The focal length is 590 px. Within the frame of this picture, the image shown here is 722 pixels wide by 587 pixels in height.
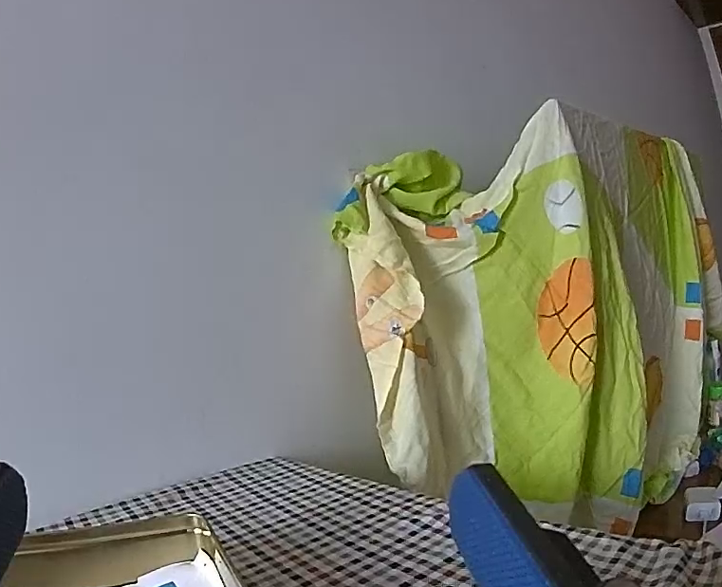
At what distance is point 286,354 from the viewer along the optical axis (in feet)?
2.045

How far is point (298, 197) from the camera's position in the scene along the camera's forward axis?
25.43 inches

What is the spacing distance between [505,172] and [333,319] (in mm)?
284

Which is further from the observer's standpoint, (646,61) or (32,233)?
(646,61)

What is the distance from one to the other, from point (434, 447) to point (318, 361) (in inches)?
6.35

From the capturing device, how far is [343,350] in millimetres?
679

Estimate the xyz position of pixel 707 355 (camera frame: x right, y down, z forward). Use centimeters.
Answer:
(67.9, 11.0, 97.9)

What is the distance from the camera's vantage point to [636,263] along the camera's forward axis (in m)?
0.837

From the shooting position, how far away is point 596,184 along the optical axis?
28.27 inches

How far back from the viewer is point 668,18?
7.166 ft

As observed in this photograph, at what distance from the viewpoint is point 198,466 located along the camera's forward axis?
0.543 metres

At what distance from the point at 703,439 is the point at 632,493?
287mm

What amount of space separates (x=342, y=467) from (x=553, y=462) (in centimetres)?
25.8

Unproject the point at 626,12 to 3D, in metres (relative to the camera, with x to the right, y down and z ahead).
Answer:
(0.940, -0.921, 1.657)

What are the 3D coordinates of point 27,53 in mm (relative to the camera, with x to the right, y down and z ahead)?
(-294, -227, 438)

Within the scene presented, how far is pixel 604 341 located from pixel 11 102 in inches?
27.58

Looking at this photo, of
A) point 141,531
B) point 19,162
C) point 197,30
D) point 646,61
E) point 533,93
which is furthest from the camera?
point 646,61

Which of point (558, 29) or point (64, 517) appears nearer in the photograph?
point (64, 517)

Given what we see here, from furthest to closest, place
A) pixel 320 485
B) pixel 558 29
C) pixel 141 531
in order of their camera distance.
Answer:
pixel 558 29 → pixel 320 485 → pixel 141 531

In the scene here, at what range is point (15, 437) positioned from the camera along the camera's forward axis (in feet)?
1.376

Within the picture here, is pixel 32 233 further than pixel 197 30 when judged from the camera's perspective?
No

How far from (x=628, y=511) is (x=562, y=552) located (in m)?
0.734

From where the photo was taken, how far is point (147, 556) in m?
0.331
